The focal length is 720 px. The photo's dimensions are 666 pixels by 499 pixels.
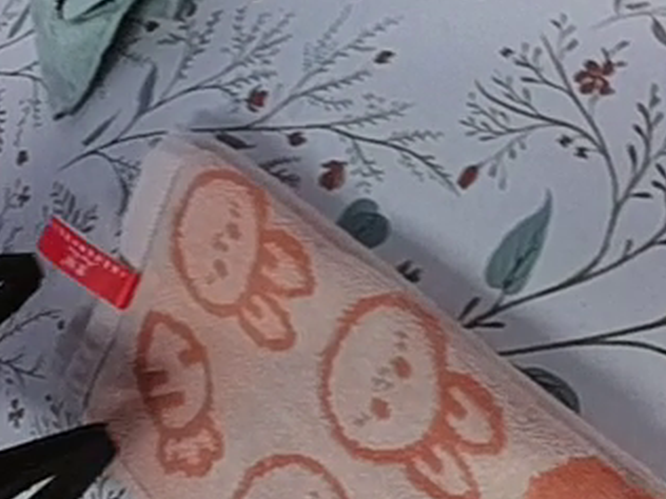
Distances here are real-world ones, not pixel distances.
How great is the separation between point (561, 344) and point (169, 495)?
0.146m

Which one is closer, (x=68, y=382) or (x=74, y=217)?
(x=68, y=382)

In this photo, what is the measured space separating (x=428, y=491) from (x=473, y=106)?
0.122 meters

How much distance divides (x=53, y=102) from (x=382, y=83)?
207 mm

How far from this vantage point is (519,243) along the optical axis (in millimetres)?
209

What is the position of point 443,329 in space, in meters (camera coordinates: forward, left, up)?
(0.196, -0.030, -0.022)

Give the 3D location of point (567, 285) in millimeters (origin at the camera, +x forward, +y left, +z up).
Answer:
(197, -67, -10)

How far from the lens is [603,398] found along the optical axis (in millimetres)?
184

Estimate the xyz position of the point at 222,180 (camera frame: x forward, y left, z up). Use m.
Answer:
(0.252, 0.039, 0.024)

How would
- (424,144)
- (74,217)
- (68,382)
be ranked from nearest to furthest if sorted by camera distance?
(424,144) < (68,382) < (74,217)

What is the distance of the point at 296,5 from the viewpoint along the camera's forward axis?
287mm

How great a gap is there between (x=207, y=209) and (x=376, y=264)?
7.1 centimetres

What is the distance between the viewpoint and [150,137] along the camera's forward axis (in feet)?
1.039

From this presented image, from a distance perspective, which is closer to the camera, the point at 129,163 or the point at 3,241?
the point at 129,163

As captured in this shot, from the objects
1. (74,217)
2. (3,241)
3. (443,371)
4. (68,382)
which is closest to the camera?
(443,371)

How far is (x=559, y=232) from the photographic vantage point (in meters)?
0.202

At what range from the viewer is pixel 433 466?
0.630 ft

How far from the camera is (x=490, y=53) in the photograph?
23.1 centimetres

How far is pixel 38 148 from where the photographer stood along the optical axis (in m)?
0.373

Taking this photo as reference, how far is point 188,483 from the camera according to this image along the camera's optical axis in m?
0.239

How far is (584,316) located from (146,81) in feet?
0.768

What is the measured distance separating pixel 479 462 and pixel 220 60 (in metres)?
0.205

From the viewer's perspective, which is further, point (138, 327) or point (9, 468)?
point (138, 327)
